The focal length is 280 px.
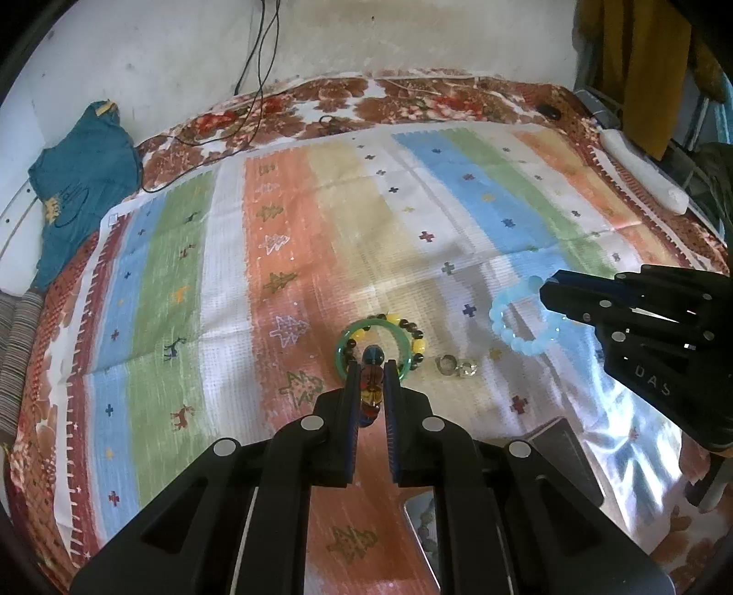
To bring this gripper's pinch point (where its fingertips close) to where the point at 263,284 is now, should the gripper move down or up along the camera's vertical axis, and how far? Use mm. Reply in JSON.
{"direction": "up", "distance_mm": 56}

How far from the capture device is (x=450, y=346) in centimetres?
26.0

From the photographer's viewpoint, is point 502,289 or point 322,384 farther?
point 502,289

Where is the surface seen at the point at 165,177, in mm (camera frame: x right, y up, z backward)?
(-473, 290, -472)

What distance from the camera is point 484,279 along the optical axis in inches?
11.89

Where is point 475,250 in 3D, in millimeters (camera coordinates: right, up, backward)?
(129, 66, -327)

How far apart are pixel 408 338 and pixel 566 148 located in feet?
2.328

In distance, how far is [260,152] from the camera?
48.1 centimetres

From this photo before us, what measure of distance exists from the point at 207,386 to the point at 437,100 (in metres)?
0.805

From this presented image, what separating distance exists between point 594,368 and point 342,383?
27.5 centimetres

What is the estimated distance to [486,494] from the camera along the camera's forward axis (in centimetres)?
4.9

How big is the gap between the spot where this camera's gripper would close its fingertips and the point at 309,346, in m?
0.144

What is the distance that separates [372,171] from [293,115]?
344 millimetres

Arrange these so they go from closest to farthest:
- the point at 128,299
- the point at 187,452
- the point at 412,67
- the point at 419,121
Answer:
the point at 187,452 → the point at 128,299 → the point at 419,121 → the point at 412,67

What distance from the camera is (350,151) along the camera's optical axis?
467 millimetres

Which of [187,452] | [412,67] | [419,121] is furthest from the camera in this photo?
[412,67]

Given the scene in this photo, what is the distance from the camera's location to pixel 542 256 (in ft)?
1.062

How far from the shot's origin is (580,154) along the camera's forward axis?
52.4cm

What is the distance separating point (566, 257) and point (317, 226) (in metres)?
0.348

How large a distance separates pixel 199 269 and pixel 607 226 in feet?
2.209

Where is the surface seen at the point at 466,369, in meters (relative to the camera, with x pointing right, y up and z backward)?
(0.088, -0.061, -0.246)

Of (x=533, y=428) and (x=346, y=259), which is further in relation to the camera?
(x=346, y=259)

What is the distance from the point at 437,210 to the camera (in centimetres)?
36.9

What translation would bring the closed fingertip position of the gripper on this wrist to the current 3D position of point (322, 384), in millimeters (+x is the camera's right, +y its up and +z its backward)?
(-43, -38, -111)

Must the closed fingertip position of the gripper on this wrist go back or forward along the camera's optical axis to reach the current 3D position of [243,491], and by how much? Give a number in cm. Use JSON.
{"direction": "back", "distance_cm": 7.3}

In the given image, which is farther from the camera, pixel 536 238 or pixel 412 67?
pixel 412 67

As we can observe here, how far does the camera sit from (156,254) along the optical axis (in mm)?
337
